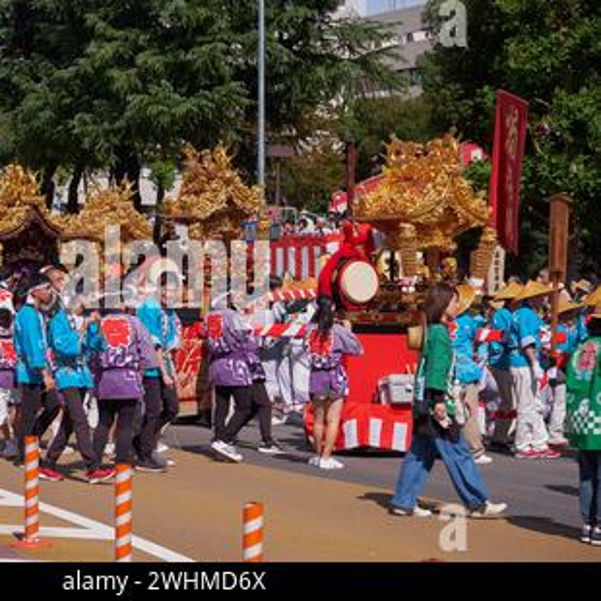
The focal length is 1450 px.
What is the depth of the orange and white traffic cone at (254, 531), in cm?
695.7
